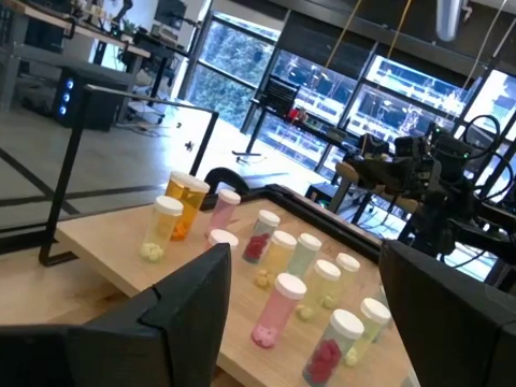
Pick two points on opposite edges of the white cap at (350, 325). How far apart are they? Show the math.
True size ≈ 2.7 cm
Endpoints: (331, 316), (363, 332)
Size in the image = √((363 − 331)² + (332 − 316)²) = 36 px
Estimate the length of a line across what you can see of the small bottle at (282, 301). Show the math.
True size ≈ 6.7 cm
Endpoints: (260, 346), (295, 276)
Size in the image = √((295 − 260)² + (346 − 276)²) = 78 px
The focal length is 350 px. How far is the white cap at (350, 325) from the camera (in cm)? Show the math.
Distance = focal length × true size / size in the image = 350 × 2.7 / 36 = 26.3 cm
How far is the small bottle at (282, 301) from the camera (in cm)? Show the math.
Distance = focal length × true size / size in the image = 350 × 6.7 / 78 = 30.1 cm
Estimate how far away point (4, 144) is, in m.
2.283
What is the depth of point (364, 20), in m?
3.835
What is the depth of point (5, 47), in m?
2.766
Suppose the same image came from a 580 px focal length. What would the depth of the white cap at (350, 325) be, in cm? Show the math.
Distance = focal length × true size / size in the image = 580 × 2.7 / 36 = 43.5 cm
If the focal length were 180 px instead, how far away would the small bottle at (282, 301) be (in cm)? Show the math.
Distance = focal length × true size / size in the image = 180 × 6.7 / 78 = 15.5 cm
